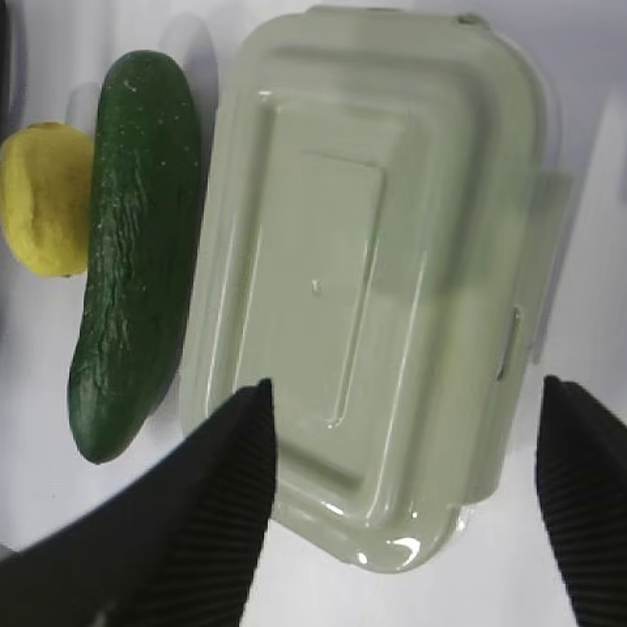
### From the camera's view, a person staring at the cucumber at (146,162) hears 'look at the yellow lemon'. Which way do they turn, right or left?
Left.

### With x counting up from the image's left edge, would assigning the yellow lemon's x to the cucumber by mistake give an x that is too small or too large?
Too small.

